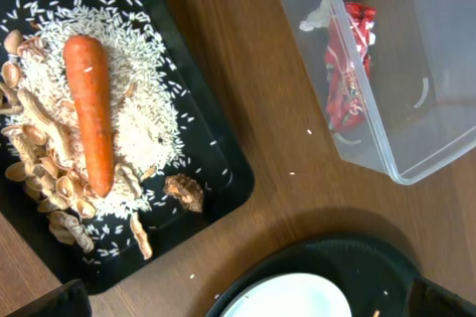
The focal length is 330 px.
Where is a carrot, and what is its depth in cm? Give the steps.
Position in the image: (85, 53)
Opposite edges: (82, 35), (106, 195)
Size in pixels = √((106 - 82)² + (195 - 35)²) = 162 px
Real size ≈ 13.0 cm
Depth = focal length × real size / size in pixels = 330 × 13.0 / 162 = 26.5 cm
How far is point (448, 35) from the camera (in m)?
0.364
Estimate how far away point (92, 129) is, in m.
0.266
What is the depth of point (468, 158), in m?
0.459
